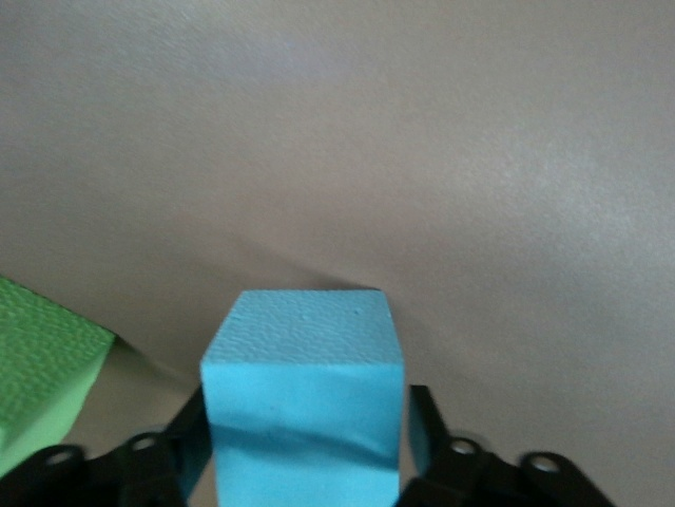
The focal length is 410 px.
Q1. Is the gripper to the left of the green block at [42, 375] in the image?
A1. no

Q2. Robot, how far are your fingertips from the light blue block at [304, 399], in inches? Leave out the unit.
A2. 2.0

